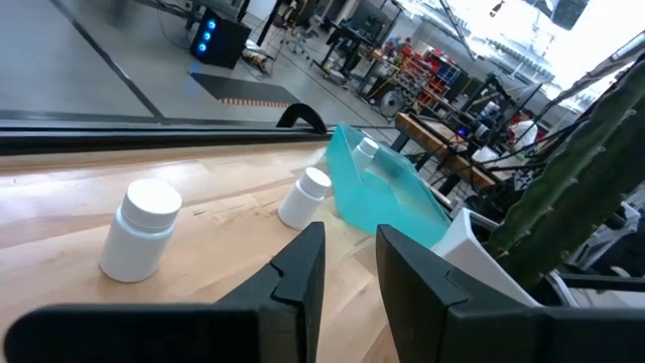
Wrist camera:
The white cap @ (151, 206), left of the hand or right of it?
left
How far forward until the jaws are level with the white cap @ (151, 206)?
102 millimetres
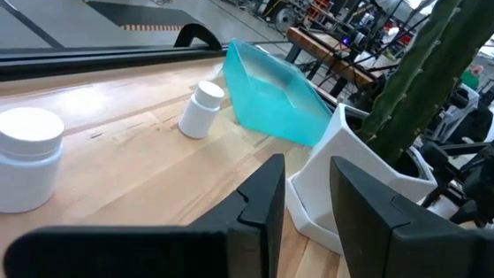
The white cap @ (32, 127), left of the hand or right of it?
left
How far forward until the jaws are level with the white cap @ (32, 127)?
83 millimetres
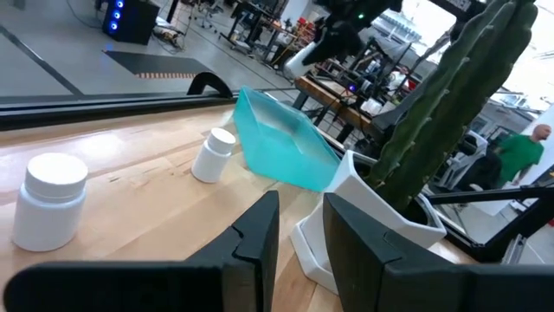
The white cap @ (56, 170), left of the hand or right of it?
left
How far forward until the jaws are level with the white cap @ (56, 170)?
89 millimetres
